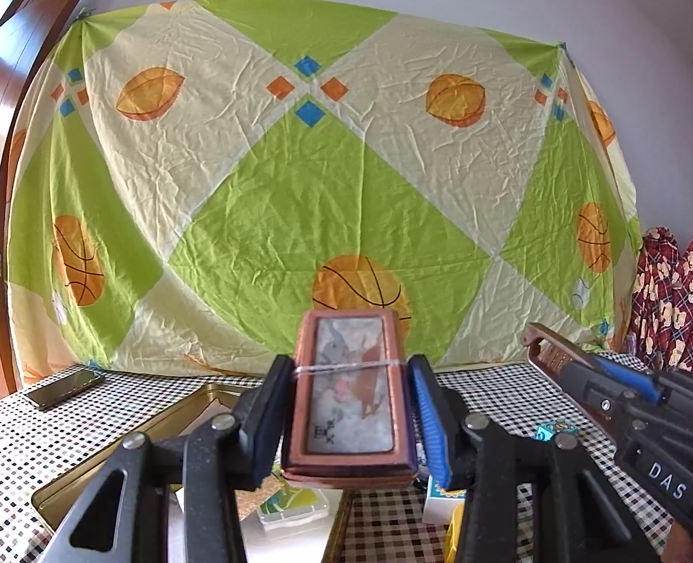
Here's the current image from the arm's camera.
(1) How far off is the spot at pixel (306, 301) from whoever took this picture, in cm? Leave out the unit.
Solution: 45.6
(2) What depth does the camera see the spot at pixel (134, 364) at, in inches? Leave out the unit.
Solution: 16.8
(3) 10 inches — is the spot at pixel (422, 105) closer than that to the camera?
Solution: No.
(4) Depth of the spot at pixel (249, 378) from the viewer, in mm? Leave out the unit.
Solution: 483
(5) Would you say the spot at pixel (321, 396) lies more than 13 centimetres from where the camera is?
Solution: No.
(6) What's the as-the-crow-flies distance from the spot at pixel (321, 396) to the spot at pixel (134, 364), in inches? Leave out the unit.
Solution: 19.5
